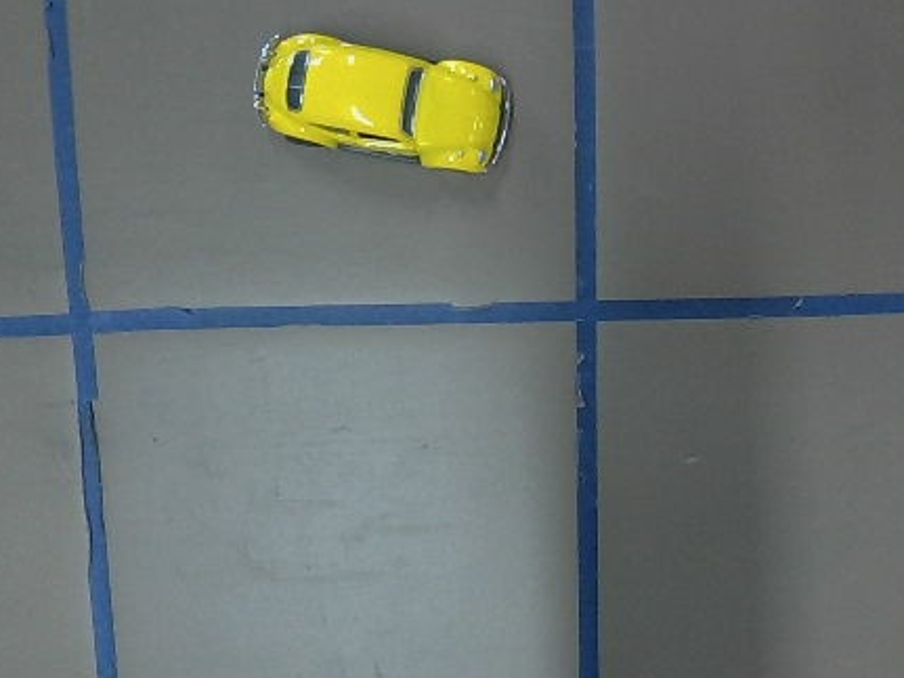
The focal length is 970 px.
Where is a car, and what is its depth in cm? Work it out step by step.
Position in the image: (324, 89)
Edge pixels: (257, 78), (508, 125)
Apparent span = sqrt((508 - 257)^2 + (125 - 78)^2) = 255 px
True span: about 11.6 cm
Distance = focal length * true span / apparent span = 970 * 11.6 / 255 = 44.1 cm
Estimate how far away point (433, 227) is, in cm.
46.1
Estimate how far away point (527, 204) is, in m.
0.460
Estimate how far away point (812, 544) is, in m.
0.484
